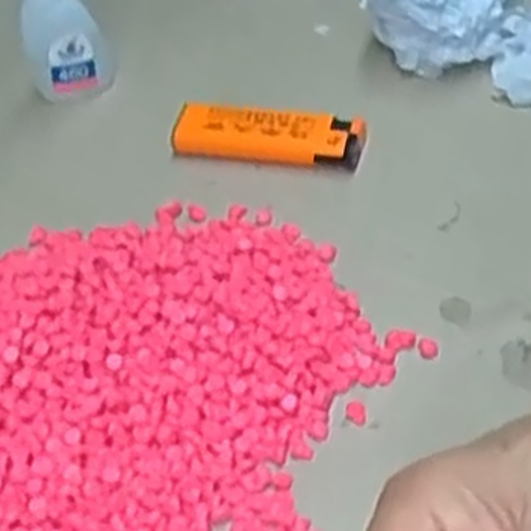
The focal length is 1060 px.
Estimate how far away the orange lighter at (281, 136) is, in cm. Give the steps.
Opposite edges: (172, 128), (365, 145)
Real size ≈ 8.2 cm
Apparent size = √((365 − 172)² + (145 − 128)²) = 194 px
Depth = focal length × real size / apparent size = 1060 × 8.2 / 194 = 44.8 cm
